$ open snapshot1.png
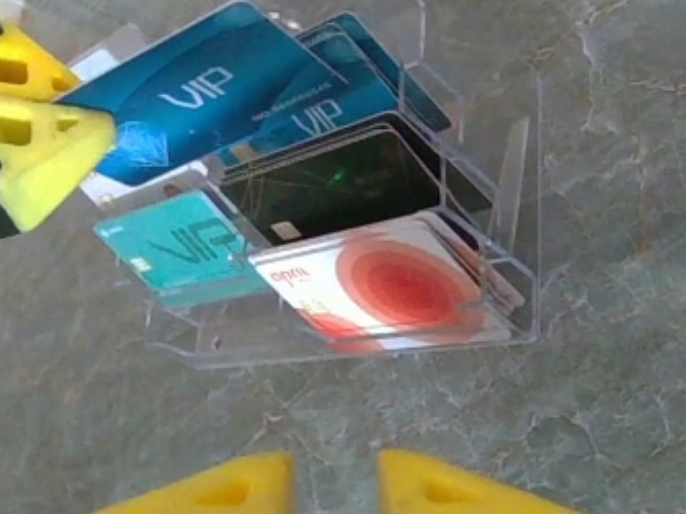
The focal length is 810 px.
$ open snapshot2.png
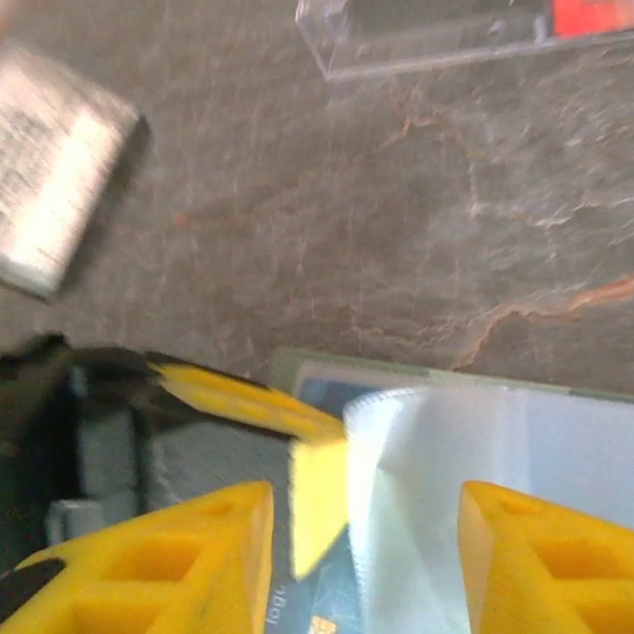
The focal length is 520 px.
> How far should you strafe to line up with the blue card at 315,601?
left: 1.6cm
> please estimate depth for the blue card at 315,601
15.7cm
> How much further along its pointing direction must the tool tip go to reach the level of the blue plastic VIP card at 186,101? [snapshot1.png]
14.7cm
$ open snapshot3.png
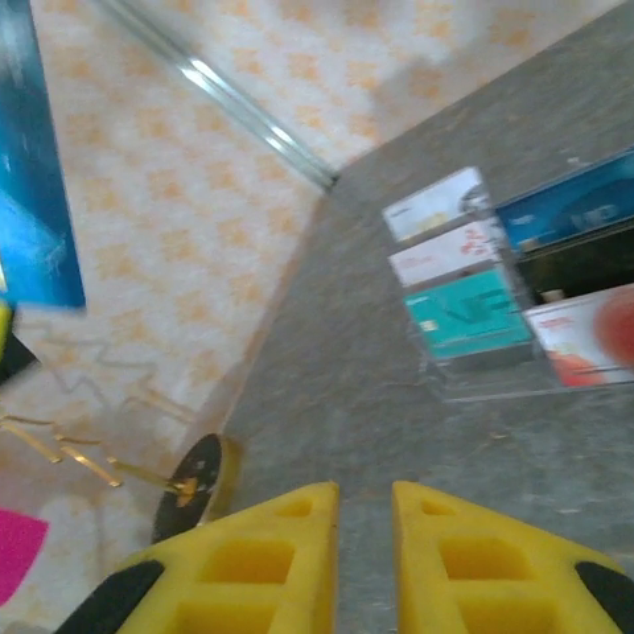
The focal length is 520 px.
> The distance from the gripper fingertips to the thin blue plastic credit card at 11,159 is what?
10.9cm
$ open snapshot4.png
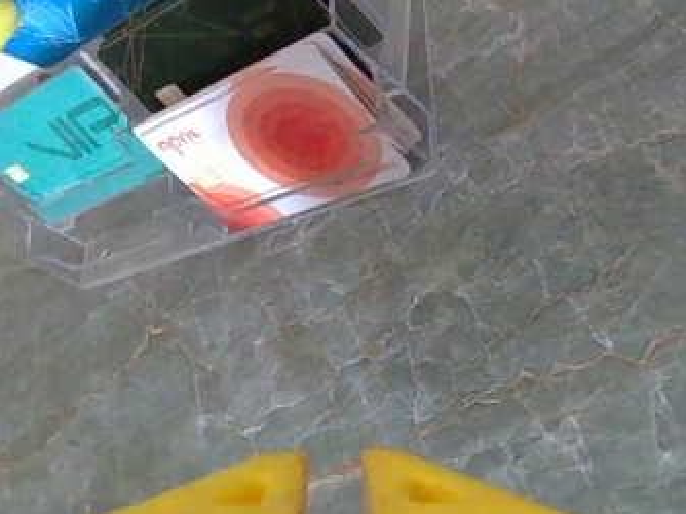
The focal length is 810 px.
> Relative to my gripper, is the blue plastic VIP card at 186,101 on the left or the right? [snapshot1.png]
left
